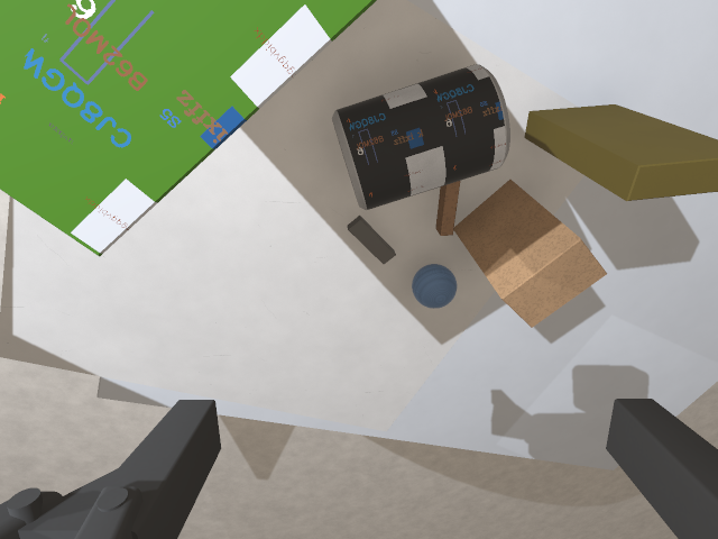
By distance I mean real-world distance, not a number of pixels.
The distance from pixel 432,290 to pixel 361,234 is 82 mm.
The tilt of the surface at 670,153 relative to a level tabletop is 90°.
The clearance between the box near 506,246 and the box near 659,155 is 36 mm.
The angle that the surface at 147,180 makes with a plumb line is 90°.
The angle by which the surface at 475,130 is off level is 12°.
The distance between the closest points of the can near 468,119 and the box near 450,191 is 16 mm.
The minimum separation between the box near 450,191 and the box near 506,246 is 5 mm.
